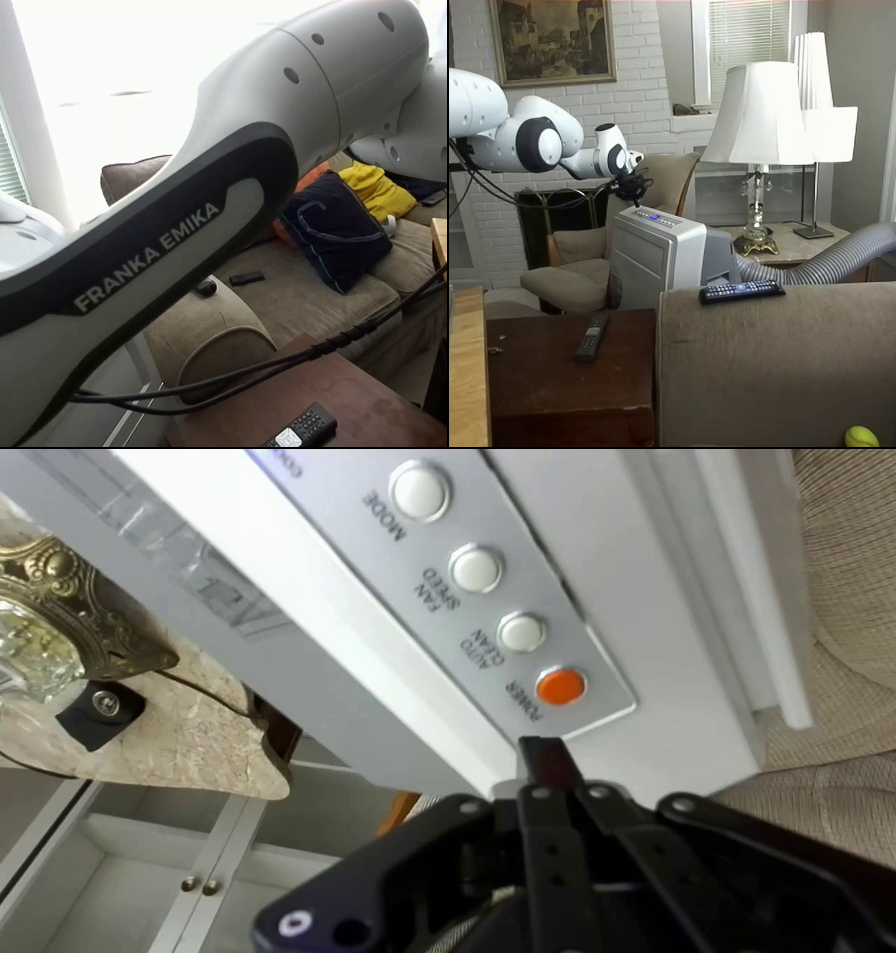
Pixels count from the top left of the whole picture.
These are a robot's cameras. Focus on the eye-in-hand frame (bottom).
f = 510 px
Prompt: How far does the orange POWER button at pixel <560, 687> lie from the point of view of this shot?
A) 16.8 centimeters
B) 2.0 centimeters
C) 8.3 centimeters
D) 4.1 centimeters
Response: A) 16.8 centimeters

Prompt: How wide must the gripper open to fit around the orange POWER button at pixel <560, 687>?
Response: 1.6 centimeters

